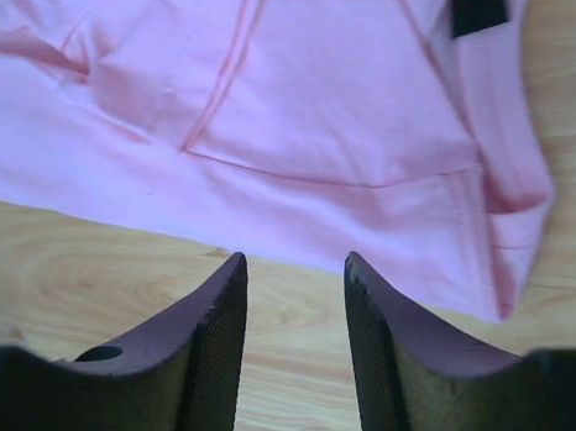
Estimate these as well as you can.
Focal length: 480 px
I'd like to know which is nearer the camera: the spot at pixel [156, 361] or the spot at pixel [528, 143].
the spot at pixel [156, 361]

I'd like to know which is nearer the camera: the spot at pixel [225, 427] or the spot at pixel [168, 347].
the spot at pixel [168, 347]

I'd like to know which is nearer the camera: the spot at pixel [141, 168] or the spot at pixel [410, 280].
the spot at pixel [410, 280]

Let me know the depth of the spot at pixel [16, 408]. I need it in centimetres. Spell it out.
four centimetres

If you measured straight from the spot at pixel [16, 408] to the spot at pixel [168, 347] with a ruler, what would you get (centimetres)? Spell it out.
four centimetres

